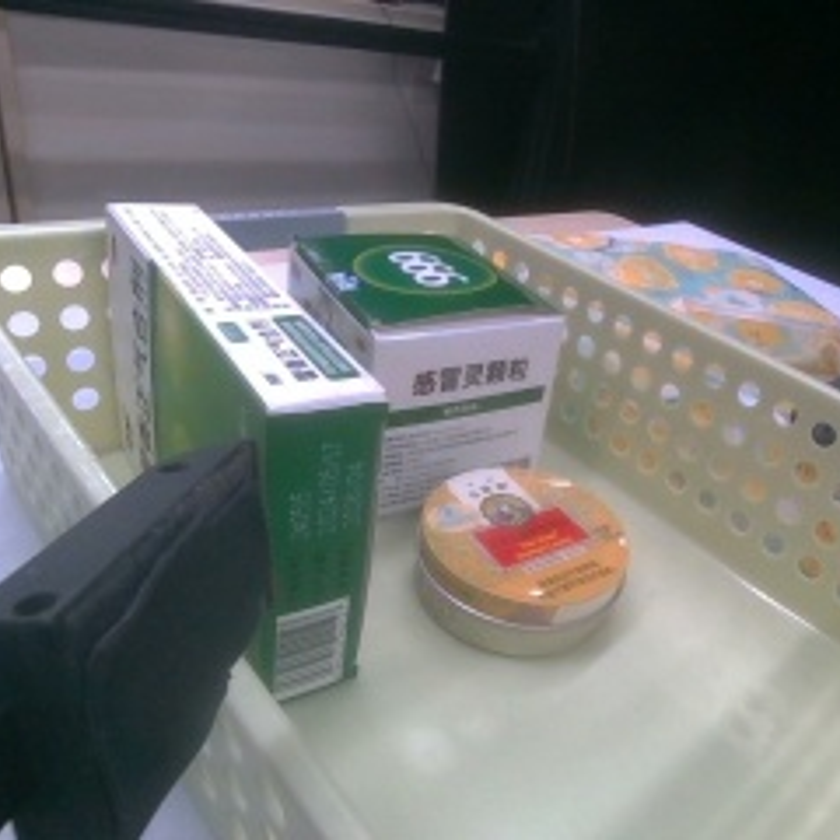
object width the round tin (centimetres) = 6.5
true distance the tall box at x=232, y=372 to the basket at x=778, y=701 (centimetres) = 19.0
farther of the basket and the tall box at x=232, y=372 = basket
